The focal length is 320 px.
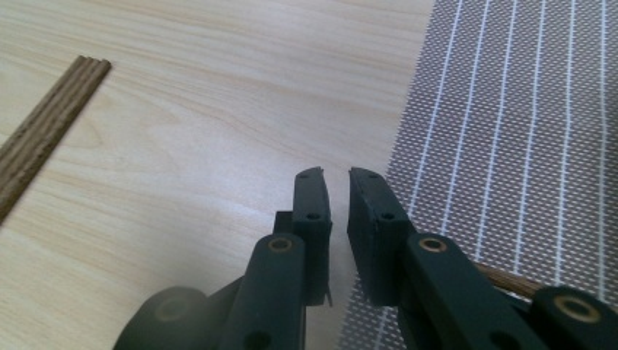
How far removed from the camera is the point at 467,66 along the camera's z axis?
0.145 meters

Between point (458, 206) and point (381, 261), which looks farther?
point (458, 206)

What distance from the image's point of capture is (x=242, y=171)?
0.135m

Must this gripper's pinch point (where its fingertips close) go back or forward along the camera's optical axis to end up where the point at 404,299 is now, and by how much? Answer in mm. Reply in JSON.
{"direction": "back", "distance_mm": 39}

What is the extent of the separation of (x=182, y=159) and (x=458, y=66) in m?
0.132

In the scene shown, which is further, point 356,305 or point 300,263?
point 356,305

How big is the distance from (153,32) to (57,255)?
0.401 ft

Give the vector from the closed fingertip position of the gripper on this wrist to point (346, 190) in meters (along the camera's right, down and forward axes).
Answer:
(0.006, 0.000, 0.015)

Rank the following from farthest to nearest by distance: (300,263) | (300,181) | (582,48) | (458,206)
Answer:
(582,48) → (458,206) → (300,181) → (300,263)

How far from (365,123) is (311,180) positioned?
0.056 metres

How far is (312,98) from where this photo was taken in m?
0.147

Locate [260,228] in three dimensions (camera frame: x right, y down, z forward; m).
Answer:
(-0.019, 0.021, 0.124)

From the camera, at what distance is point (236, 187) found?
0.132m

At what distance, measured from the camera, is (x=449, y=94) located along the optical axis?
14.0 cm

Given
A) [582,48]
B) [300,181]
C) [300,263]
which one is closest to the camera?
[300,263]

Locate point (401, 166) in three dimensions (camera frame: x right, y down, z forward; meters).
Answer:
(0.038, -0.003, 0.128)

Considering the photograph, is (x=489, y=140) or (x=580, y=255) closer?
(x=580, y=255)

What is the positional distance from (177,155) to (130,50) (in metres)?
0.076

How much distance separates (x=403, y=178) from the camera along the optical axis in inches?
4.97

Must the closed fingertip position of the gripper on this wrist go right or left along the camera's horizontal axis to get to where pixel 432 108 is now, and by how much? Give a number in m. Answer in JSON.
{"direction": "right", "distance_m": 0.045}

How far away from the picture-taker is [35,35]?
0.597 ft

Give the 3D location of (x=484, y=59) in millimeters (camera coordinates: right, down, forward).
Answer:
(82, -54, 146)

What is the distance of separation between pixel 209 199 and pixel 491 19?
159mm

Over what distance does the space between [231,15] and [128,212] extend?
11.7 centimetres

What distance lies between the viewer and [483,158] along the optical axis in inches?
4.97

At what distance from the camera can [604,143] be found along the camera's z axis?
0.124m

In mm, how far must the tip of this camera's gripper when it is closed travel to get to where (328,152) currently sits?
27
